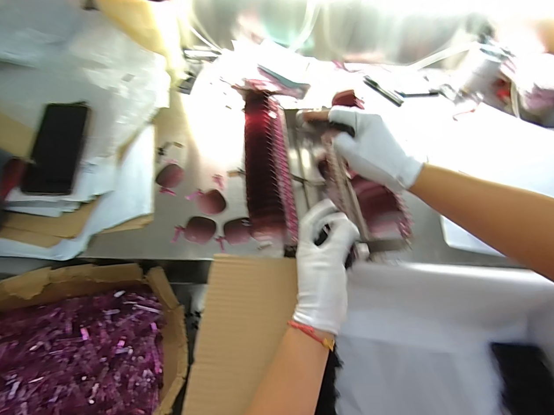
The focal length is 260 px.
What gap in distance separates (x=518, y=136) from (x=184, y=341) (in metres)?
0.868

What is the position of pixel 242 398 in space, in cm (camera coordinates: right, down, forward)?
(-4.3, 23.5, 31.7)

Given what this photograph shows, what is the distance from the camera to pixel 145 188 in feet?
1.567

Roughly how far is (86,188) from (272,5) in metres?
0.791

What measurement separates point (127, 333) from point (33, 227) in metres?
0.230

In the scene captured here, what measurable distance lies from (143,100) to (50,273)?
327mm

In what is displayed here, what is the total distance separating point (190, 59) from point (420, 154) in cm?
75.0

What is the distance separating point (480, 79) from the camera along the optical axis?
27.32 inches

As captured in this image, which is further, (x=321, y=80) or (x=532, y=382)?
(x=321, y=80)

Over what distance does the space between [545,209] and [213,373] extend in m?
0.393

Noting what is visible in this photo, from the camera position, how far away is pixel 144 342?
17.99 inches

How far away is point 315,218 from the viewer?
32.9cm

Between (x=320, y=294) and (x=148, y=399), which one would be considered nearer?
(x=320, y=294)

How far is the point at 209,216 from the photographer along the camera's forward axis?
0.459 metres

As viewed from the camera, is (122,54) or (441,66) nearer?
(122,54)

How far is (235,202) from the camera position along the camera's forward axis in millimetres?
479

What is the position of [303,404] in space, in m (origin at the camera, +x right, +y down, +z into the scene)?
(0.026, 0.194, 0.254)

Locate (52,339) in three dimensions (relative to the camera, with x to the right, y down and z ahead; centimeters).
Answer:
(-38.1, 22.3, 43.8)

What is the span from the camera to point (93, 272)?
16.17 inches

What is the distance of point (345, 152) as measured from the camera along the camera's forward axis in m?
0.299

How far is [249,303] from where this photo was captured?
1.233 ft

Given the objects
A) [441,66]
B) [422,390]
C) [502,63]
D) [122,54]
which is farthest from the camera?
[441,66]

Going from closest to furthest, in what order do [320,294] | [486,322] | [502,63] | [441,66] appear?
[320,294] → [486,322] → [502,63] → [441,66]
